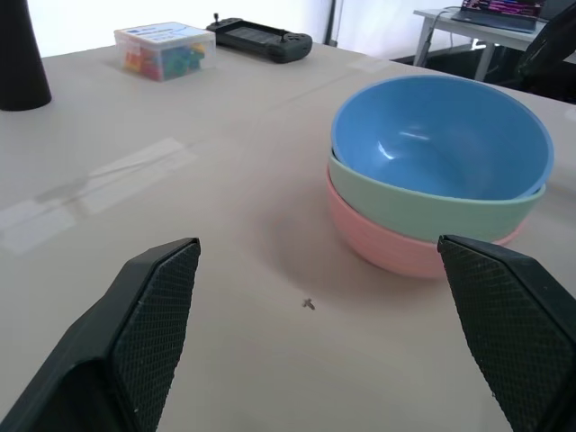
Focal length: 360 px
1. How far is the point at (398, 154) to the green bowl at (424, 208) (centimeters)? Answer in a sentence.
The segment joining the point at (398, 154) and the green bowl at (424, 208) has a length of 11.7 centimeters.
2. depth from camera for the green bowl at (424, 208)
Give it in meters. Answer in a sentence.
The distance from the camera to the green bowl at (424, 208) is 0.193 meters.
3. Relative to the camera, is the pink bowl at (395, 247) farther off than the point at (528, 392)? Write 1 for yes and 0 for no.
1
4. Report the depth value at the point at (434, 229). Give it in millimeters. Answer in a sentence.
In this image, the depth of the point at (434, 229) is roughly 199 millimeters.
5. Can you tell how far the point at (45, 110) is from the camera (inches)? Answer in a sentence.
From the lens, the point at (45, 110) is about 17.8 inches away.
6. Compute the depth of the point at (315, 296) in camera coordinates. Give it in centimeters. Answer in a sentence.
The depth of the point at (315, 296) is 23.9 centimeters.
